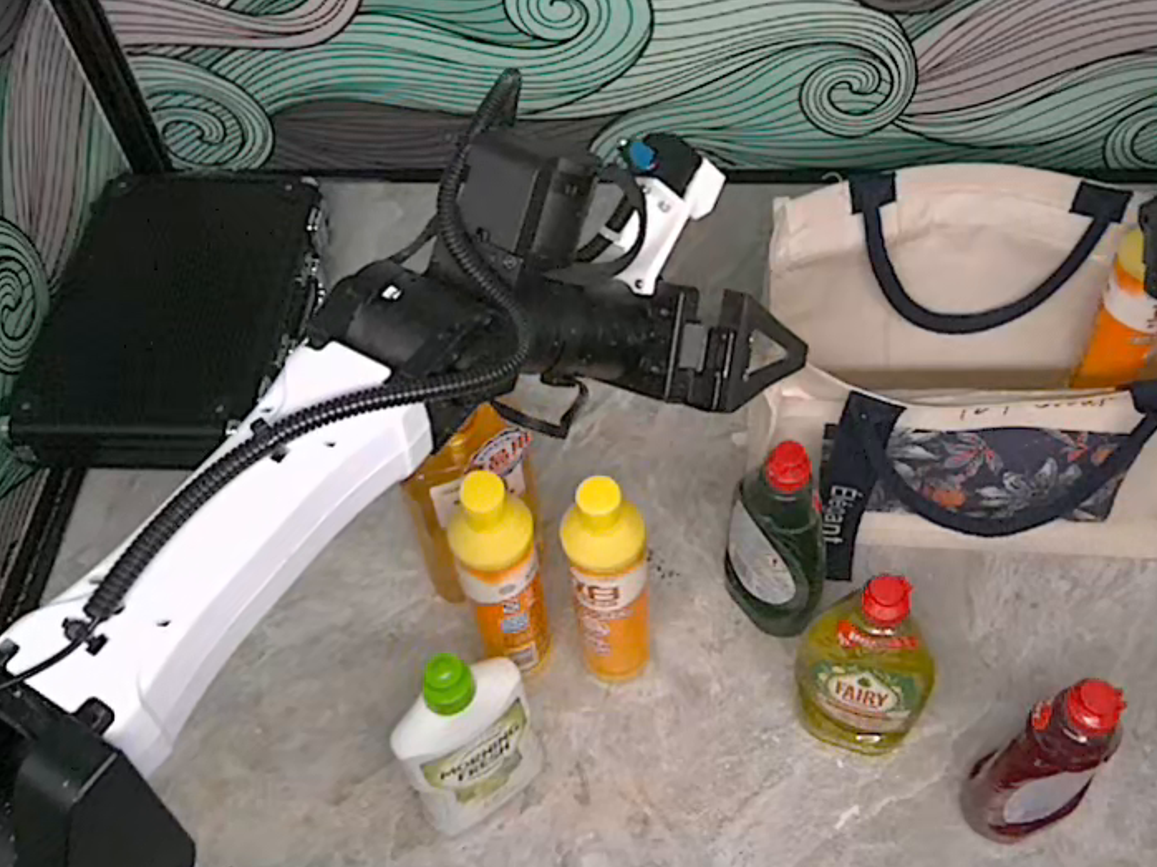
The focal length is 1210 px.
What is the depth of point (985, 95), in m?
1.21
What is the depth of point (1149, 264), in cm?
74.6
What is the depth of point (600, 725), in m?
0.88
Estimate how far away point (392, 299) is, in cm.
55.4
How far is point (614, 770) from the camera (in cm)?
85.5
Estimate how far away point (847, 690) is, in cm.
80.5
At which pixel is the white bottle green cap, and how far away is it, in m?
(469, 750), 0.747 m
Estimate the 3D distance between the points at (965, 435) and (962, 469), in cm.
3.9
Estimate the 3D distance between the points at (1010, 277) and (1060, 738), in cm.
37.0
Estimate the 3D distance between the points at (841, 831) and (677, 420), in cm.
35.7
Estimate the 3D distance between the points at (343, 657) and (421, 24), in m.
0.58
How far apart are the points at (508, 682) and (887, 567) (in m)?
0.34
